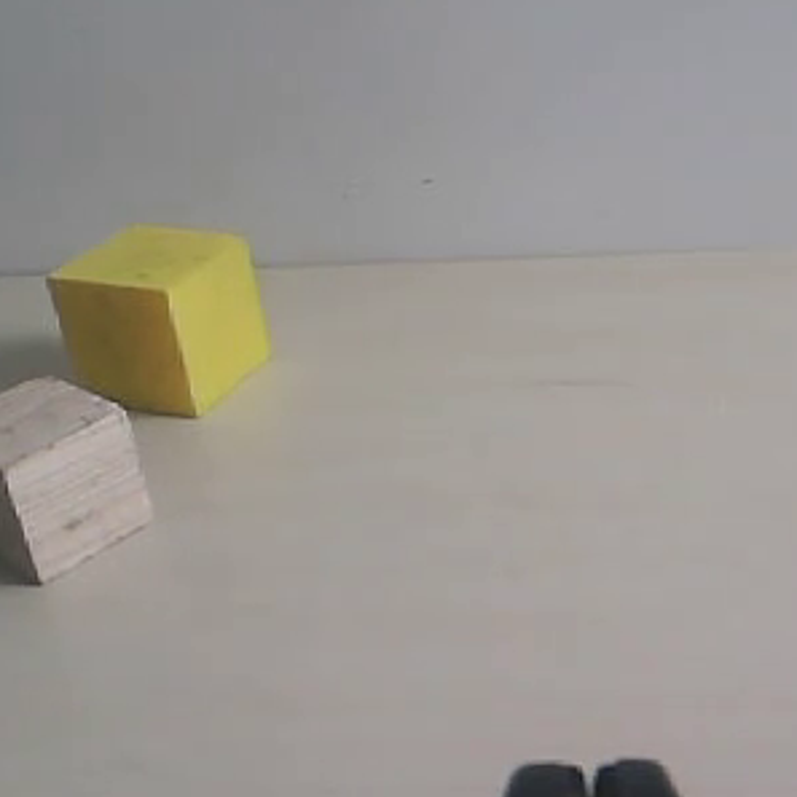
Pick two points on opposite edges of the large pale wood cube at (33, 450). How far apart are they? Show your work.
True size ≈ 6.8 cm
Edge pixels: (5, 391), (84, 559)
Apparent size = sqrt((84 - 5)^2 + (559 - 391)^2) = 186 px
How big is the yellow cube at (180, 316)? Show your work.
True size ≈ 8.2 cm
Edge pixels: (66, 342), (257, 300)
Apparent size = sqrt((257 - 66)^2 + (342 - 300)^2) = 196 px
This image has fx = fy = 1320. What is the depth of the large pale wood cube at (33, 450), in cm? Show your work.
Distance from the camera = focal length * true size / apparent size = 1320 * 6.8 / 186 = 48.3 cm
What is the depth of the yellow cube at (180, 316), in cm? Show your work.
Distance from the camera = focal length * true size / apparent size = 1320 * 8.2 / 196 = 55.2 cm
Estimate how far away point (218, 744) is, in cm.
39.9
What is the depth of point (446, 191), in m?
0.678
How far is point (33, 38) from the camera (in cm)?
64.8
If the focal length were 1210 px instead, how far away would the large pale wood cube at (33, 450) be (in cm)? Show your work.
Distance from the camera = focal length * true size / apparent size = 1210 * 6.8 / 186 = 44.2 cm
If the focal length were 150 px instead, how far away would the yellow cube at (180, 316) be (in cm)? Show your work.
Distance from the camera = focal length * true size / apparent size = 150 * 8.2 / 196 = 6.3 cm
